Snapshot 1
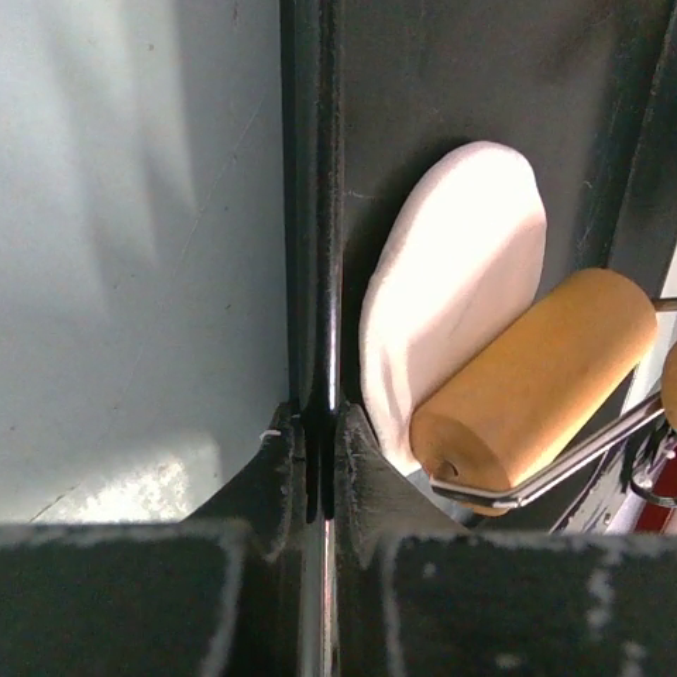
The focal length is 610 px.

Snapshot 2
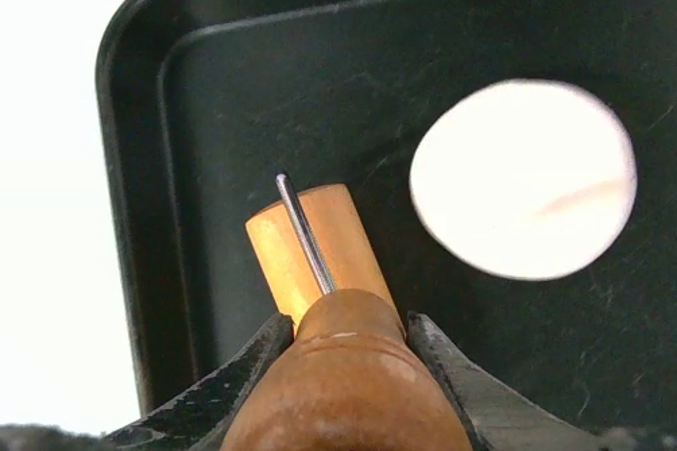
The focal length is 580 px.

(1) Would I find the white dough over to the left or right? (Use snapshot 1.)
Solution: right
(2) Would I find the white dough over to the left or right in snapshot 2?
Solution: right
